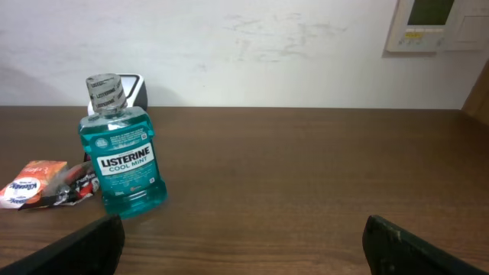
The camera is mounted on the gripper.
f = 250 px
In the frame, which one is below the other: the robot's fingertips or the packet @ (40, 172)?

the robot's fingertips

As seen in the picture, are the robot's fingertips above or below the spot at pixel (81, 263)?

above

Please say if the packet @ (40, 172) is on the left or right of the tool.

left

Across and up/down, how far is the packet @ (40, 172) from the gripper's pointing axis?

left by 0.264 metres / down by 0.103 metres

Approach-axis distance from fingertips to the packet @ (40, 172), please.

0.196 metres

